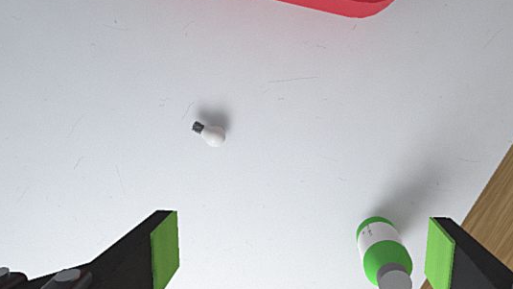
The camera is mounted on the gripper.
(1) How far from the tips of my gripper is the bottle at (384, 257)?
Solution: 230 mm
(2) Is the bulb at (210, 134) located at the right of the gripper, in this picture? Reply YES or NO.
Solution: NO
(3) Is the bulb at (210, 134) still farther away than 130 mm along the line the tool tip is pointing? Reply YES or NO.
Solution: YES
